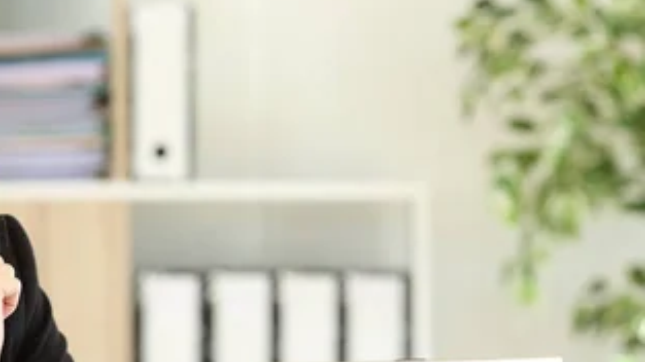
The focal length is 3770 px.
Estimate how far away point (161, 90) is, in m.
5.750
